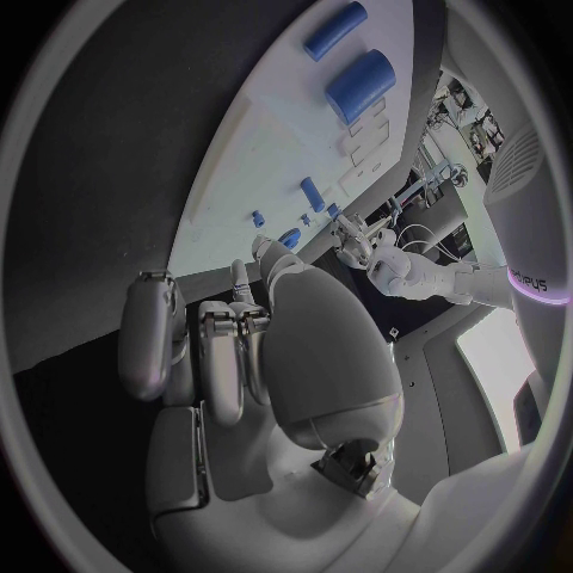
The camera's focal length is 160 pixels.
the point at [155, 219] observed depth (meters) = 0.126
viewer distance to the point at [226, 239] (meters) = 0.221
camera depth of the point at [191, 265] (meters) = 0.222
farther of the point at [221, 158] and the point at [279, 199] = point at [279, 199]
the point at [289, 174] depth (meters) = 0.165
